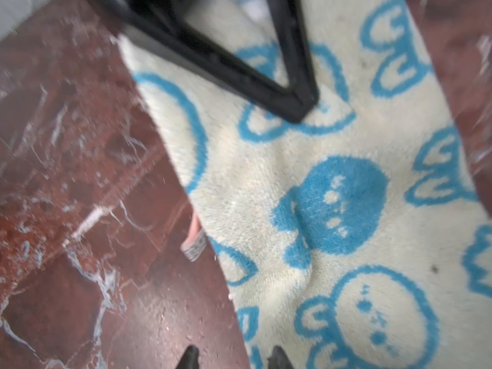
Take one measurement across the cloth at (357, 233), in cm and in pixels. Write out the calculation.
Actual span ≈ 12.7 cm
Edges: (228, 284), (473, 188)
Span in pixels = √((473 − 228)² + (284 − 188)²) = 263 px
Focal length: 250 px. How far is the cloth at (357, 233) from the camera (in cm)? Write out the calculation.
Distance from the camera = focal length × actual span / span in pixels = 250 × 12.7 / 263 = 12.1 cm
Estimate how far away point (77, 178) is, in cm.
24.1
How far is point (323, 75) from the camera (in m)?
0.114
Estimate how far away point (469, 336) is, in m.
0.106
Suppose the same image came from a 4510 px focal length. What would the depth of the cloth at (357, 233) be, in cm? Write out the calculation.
Distance from the camera = focal length × actual span / span in pixels = 4510 × 12.7 / 263 = 217.8 cm
